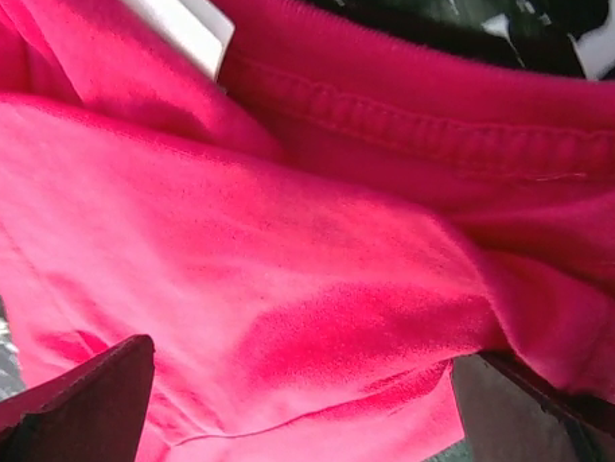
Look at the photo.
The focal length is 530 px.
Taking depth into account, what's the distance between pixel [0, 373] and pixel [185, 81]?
approx. 36.5cm
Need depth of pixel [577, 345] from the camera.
approx. 10.3cm
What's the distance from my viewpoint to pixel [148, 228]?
approx. 15.7cm
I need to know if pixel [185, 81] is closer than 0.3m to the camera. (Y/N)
Y
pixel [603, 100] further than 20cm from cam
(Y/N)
N
